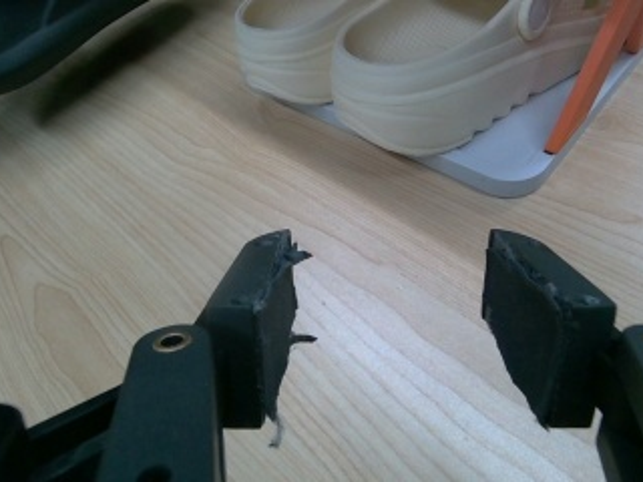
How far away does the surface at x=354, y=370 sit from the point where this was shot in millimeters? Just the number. 188
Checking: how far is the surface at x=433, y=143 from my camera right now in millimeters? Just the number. 227
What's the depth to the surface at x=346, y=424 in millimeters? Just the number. 176
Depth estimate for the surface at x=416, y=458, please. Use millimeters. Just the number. 162
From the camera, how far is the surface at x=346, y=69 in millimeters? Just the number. 220
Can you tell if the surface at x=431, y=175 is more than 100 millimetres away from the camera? yes
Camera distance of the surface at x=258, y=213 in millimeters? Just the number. 256
